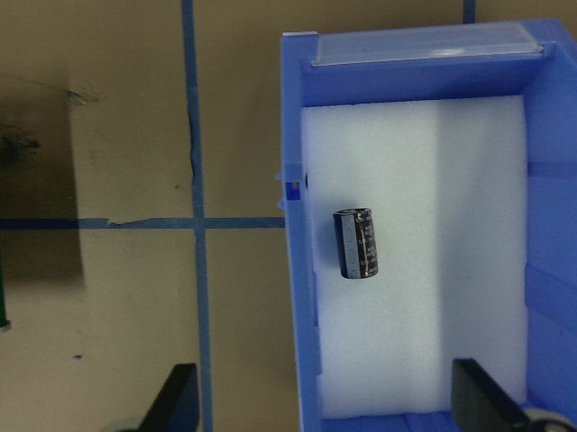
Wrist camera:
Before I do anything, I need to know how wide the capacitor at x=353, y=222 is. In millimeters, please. 31
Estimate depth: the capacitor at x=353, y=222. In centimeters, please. 34.3
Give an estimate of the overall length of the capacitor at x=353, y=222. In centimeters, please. 5.8
